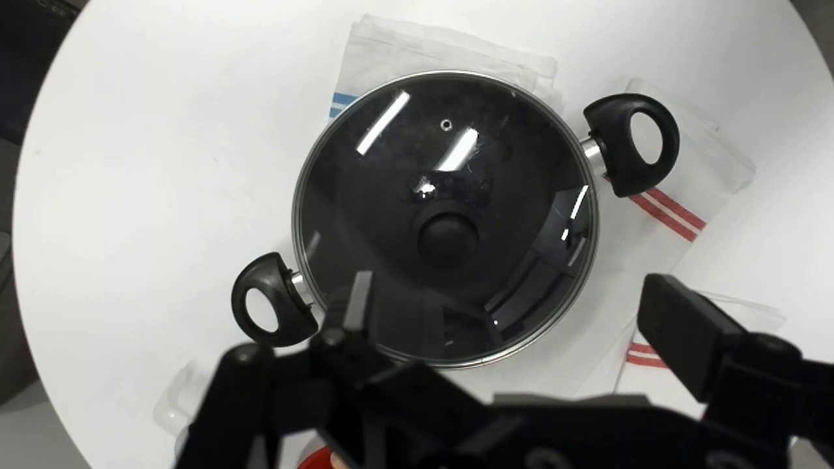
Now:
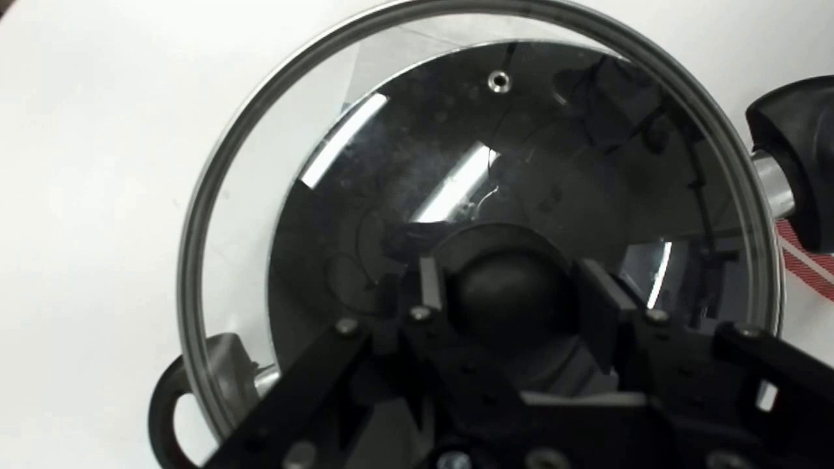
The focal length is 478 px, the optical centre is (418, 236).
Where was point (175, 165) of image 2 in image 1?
[212, 132]
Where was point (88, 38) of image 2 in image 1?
[138, 35]
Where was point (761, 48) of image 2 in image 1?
[628, 45]
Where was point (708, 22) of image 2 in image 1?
[592, 25]
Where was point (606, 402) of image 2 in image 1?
on the gripper
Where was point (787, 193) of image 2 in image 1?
[601, 163]
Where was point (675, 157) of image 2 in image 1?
[534, 144]
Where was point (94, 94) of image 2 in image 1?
[147, 78]
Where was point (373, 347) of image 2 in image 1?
on the gripper
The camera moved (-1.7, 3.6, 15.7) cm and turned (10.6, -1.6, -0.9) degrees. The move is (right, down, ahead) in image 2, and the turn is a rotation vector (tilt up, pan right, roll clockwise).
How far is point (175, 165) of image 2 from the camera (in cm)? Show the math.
Same point in image 1: (212, 132)
Lens distortion: small
With the camera's turn undone = (212, 132) rotated by (-10.6, 1.6, 0.9) degrees = (233, 220)
Parallax in x = 233 − 175 = 58 px
Pixels from centre = 233 − 418 = -185 px
Depth = (focal length × move right − pixels from centre × move ahead) / parallax = (478 × (-1.7) − (-185) × 15.7) / 58 = (-812.6 − (-2904.5)) / 58 = 2091.9 / 58 = 36.1 cm
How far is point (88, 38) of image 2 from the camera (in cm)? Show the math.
Same point in image 1: (138, 35)
Lens distortion: small
With the camera's turn undone = (138, 35) rotated by (-10.6, 1.6, 0.9) degrees = (173, 131)
Parallax in y = 131 − 38 = 93 px
Pixels from centre = 131 − 236 = -105 px
Depth = (focal length × move down − pixels from centre × move ahead) / parallax = (478 × 3.6 − (-105) × 15.7) / 93 = (1720.8 − (-1648.5)) / 93 = 3369.3 / 93 = 36.2 cm
